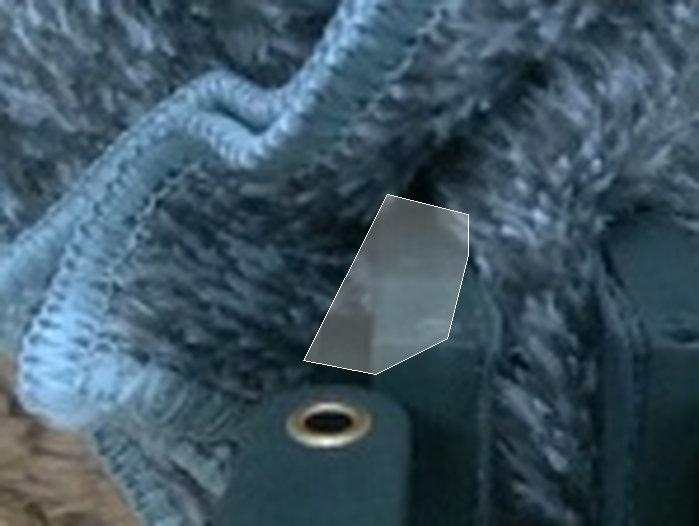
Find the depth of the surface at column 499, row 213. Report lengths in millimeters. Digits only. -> 85
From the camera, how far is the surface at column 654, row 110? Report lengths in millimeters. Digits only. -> 84
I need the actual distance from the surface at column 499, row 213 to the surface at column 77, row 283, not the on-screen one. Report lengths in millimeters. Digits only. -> 37
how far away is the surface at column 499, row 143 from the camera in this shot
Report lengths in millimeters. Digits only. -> 84
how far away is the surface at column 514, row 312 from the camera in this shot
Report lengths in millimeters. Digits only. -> 85
